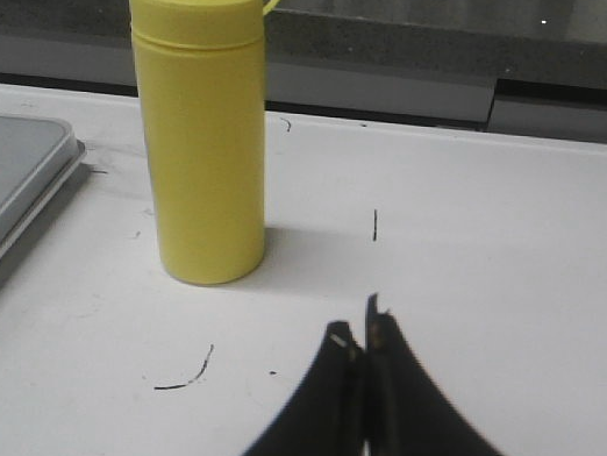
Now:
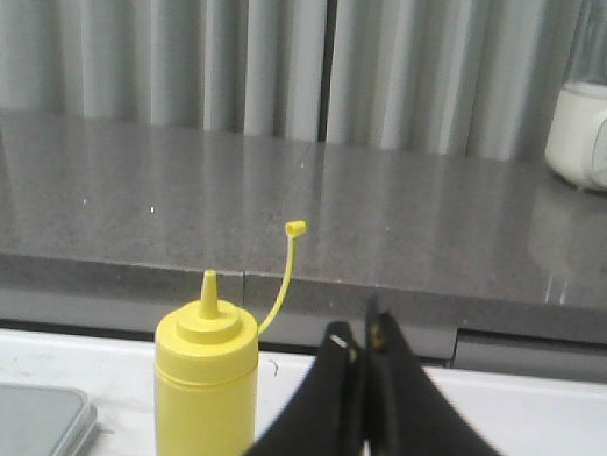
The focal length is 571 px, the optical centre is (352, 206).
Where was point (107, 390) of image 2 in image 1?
[98, 136]
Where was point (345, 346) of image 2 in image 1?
on the gripper
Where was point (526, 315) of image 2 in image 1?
[581, 61]
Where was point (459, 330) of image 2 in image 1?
[499, 84]
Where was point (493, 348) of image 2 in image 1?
[536, 106]
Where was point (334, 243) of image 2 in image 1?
out of view
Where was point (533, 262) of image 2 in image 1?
[588, 13]
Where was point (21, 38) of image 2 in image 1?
out of view
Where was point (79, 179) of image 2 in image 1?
out of view
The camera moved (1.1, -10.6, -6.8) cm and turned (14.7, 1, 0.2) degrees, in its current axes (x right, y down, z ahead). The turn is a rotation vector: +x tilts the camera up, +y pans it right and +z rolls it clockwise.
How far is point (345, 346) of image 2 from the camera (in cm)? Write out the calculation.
Same point in image 1: it moves with the camera, so can't triangulate
Depth ≈ 9.9 cm
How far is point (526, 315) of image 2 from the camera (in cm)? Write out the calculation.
Same point in image 1: (581, 61)
Lens distortion: small
Without the rotation = (581, 61) rotated by (-14.7, -1, -0.2) degrees = (562, 210)
Parallax in y = 210 − 315 = -105 px
Pixels from centre = 210 − 206 = 4 px
Depth = (focal length × move down − pixels from centre × move ahead) / parallax = (571 × (-10.6) − 4 × (-6.8)) / (-105) = (-6052.6 − (-27.2)) / (-105) = -6025.4 / (-105) = 57.4 cm
